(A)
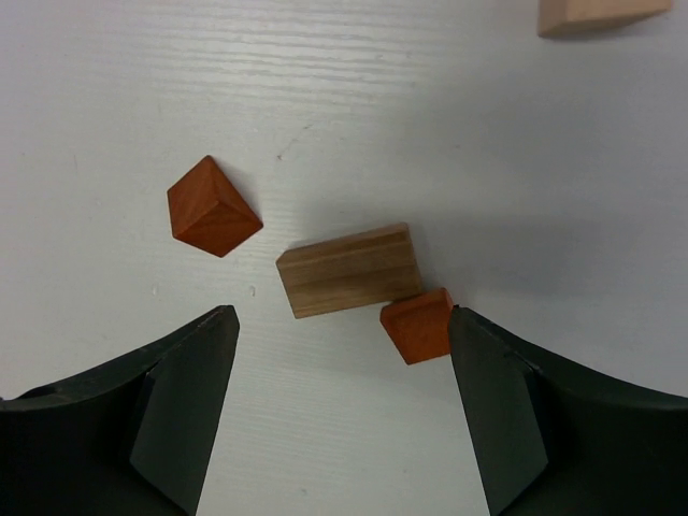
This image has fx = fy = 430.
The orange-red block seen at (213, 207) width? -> Around 3.5 centimeters
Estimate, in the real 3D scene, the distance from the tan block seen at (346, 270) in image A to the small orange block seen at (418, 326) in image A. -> Around 3.9 centimeters
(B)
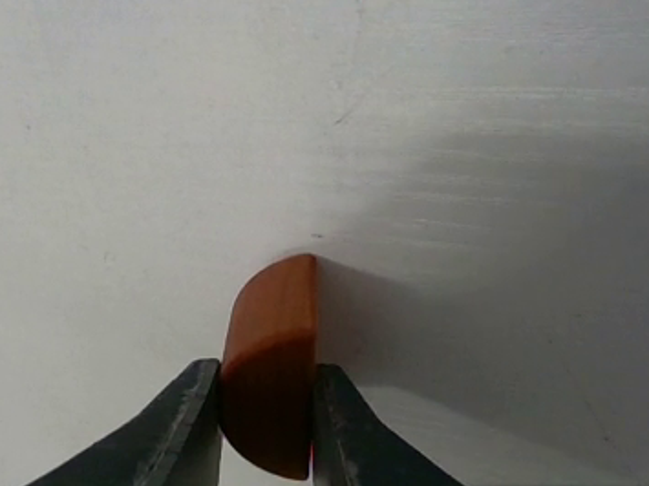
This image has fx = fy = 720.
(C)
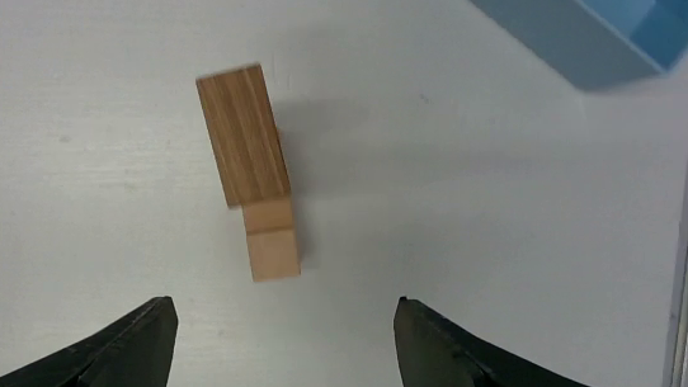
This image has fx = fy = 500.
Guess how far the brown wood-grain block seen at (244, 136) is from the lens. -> Around 22.4 centimeters
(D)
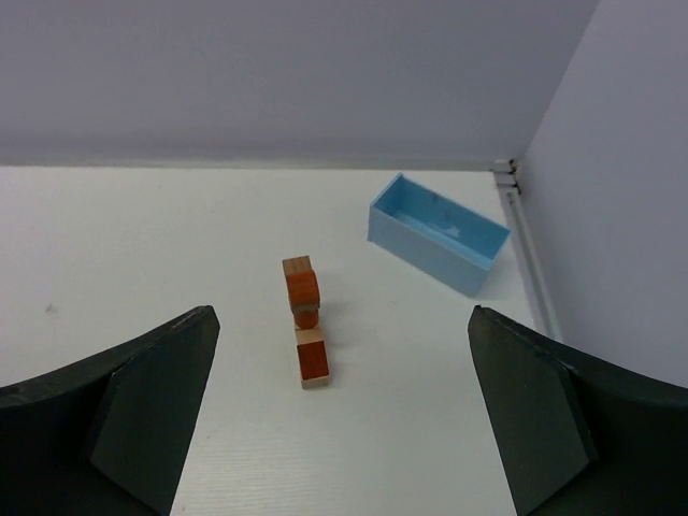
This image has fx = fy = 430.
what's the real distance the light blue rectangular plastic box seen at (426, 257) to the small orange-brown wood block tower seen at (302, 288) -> Around 19.8 centimeters
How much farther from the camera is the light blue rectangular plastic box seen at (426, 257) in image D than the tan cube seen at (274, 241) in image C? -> 24.2 centimeters
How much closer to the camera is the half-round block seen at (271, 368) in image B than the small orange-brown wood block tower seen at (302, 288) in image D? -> 28.6 centimeters
